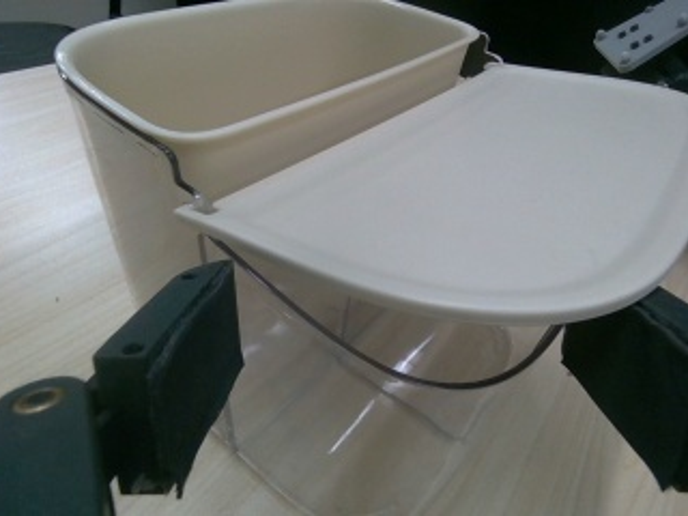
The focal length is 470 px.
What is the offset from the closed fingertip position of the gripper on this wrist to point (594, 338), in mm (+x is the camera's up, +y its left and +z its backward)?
(-8, -35, 26)

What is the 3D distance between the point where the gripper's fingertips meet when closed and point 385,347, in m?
0.130

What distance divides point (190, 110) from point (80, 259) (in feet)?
0.434

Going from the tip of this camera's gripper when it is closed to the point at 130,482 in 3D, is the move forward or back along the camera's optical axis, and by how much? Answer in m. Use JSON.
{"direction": "back", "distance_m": 0.044}

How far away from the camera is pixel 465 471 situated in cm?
19.4

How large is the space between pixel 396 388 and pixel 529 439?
0.211ft

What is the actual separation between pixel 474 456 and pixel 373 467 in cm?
4.5

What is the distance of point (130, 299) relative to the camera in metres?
0.242

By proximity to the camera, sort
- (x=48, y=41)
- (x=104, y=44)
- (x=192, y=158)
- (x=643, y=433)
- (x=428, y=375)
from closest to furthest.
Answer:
1. (x=643, y=433)
2. (x=192, y=158)
3. (x=104, y=44)
4. (x=428, y=375)
5. (x=48, y=41)

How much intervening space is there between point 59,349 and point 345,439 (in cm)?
13.6

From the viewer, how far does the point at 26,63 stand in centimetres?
94.9

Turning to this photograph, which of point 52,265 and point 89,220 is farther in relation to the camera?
point 89,220

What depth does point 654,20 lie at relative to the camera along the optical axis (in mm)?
268

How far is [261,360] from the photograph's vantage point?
22.3cm

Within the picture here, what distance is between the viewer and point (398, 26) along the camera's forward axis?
0.697ft

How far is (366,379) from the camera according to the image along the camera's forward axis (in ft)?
0.730

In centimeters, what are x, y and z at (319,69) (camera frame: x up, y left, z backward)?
(8.8, 1.1, -21.8)

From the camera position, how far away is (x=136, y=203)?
0.120m

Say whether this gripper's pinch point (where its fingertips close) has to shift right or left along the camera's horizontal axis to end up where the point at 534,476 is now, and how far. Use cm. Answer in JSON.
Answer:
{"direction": "right", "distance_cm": 6.9}

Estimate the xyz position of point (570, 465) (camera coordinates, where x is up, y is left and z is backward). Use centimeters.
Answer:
(-9.2, -10.0, -20.2)

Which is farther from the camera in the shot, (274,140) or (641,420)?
(274,140)

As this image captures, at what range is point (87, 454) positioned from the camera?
5.4 centimetres

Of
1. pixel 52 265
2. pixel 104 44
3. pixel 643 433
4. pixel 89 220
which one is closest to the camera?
pixel 643 433

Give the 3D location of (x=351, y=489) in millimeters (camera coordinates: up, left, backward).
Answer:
(-92, -3, -184)

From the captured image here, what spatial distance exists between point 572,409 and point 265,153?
7.78 inches

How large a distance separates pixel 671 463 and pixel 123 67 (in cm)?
17.0
